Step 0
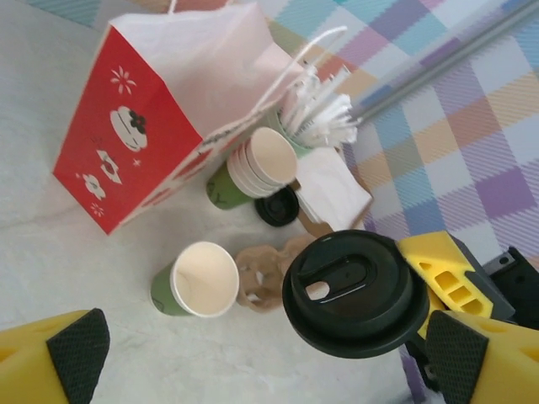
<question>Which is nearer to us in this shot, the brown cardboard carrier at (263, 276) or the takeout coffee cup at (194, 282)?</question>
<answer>Looks like the takeout coffee cup.</answer>
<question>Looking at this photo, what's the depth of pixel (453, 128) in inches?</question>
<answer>About 30.5 inches.</answer>
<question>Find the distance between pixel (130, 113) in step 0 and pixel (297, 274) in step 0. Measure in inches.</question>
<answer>Looks like 7.8 inches.</answer>
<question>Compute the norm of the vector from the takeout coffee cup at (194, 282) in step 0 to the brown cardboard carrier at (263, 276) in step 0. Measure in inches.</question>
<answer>About 5.8 inches, straight-line.</answer>
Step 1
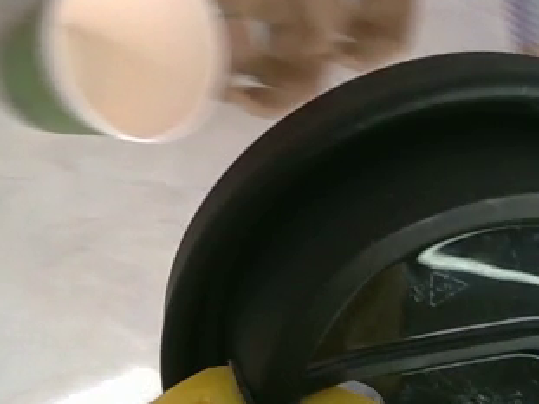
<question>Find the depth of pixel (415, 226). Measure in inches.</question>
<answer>Its depth is about 3.0 inches.</answer>
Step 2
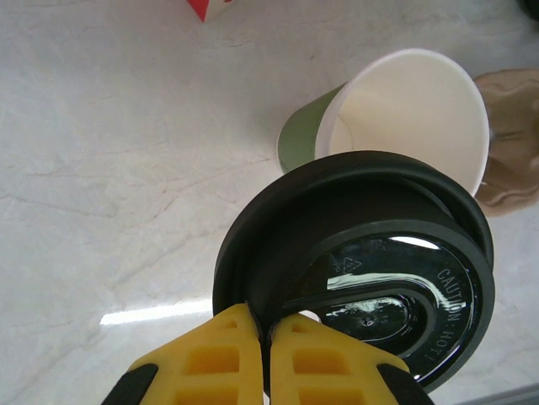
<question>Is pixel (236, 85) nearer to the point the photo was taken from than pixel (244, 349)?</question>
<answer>No</answer>
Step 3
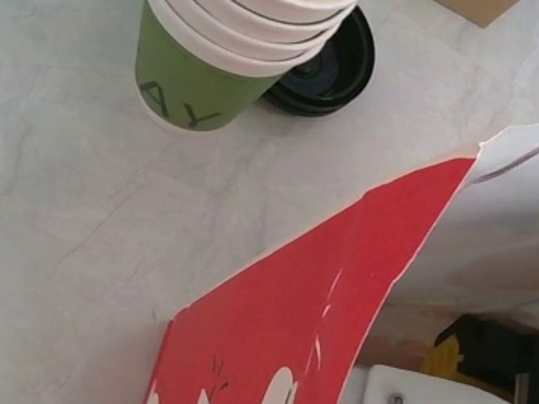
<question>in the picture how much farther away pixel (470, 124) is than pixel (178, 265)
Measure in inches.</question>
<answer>My estimate is 4.9 inches.</answer>
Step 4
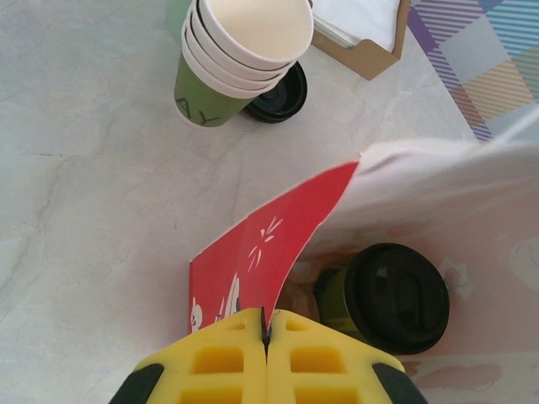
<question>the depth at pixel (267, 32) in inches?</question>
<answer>Close to 9.3 inches.</answer>
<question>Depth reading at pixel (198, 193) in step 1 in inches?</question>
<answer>The camera is 17.9 inches from pixel (198, 193) in step 1.</answer>
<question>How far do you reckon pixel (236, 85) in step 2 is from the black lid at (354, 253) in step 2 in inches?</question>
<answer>Close to 7.0 inches.</answer>
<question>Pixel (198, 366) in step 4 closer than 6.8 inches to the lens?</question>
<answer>Yes</answer>
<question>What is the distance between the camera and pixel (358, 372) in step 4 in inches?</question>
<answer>The depth is 2.4 inches.</answer>
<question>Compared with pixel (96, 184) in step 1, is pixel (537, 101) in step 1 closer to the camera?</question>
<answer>Yes</answer>
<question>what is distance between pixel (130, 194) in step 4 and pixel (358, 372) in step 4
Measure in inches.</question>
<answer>About 11.8 inches apart.</answer>
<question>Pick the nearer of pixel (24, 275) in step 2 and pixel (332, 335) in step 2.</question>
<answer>Pixel (332, 335) in step 2 is the nearer one.</answer>
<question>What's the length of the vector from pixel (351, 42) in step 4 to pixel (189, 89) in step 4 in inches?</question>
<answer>Estimated: 10.5 inches.</answer>
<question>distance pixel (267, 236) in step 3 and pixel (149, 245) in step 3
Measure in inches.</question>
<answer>~2.9 inches</answer>
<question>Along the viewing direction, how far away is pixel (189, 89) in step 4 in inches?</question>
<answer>Its depth is about 11.6 inches.</answer>
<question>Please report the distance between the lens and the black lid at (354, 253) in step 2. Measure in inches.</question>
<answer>It's about 3.2 inches away.</answer>
